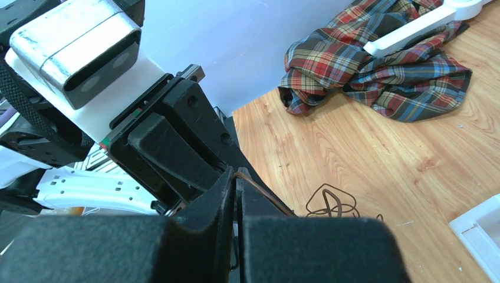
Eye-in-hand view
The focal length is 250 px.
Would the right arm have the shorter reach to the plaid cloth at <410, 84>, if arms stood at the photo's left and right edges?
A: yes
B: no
A

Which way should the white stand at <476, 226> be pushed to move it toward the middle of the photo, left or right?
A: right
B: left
B

